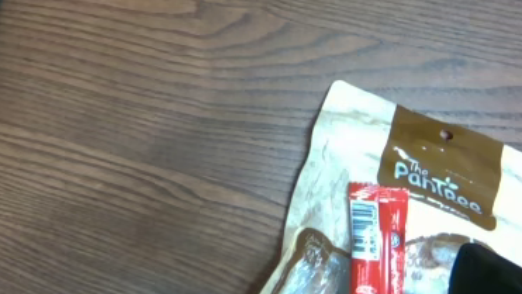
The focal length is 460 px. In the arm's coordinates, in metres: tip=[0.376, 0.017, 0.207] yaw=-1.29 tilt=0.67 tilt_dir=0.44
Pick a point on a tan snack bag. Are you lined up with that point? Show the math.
Tan snack bag: at (488, 196)
Going straight down, the gripper lands at: (238, 225)
Gap right in the image ≈ 0.149 m
Gap up in the image ≈ 0.020 m
Image right, in the arm's axes = (cos(yaw), sin(yaw)) = (cos(-1.29), sin(-1.29)) = (0.277, -0.961)
Image up, in the arm's axes = (-sin(yaw), cos(yaw)) = (0.961, 0.277)
Move = gap right × image right + gap up × image up = 0.149 × (0.277, -0.961) + 0.020 × (0.961, 0.277) = (0.060, -0.138) m
Target = tip + move = (0.376, 0.017) + (0.060, -0.138) = (0.436, -0.121) m
Distance to move = √(0.060² + (-0.138)²) = 0.150 m
Lined up (within 0.02 m)? 0.150 ≥ 0.02, so no
